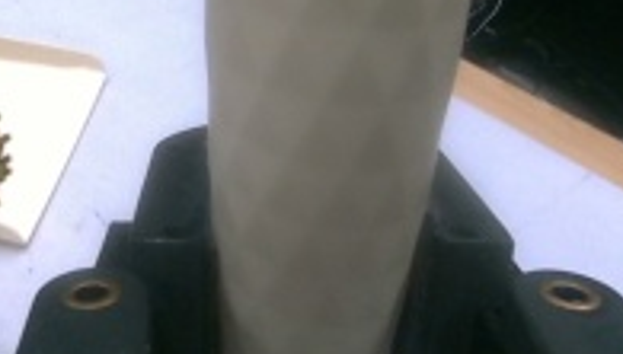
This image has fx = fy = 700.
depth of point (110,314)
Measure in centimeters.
6.7 cm
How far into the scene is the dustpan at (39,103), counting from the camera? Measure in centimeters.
41.5 cm
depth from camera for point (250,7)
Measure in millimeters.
61 mm
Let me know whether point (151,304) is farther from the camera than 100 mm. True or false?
False
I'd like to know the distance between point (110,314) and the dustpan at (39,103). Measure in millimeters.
384 mm
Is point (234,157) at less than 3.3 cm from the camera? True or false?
False
